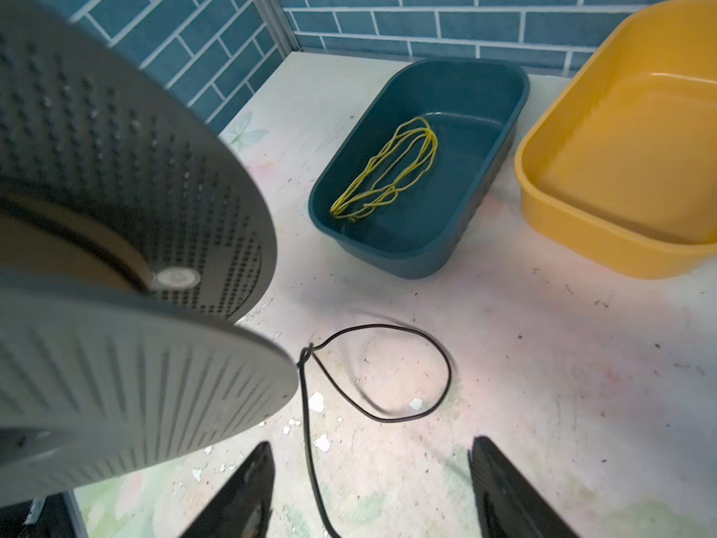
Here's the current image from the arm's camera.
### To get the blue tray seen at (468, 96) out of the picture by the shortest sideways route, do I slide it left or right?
right

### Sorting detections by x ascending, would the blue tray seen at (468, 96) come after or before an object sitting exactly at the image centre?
after

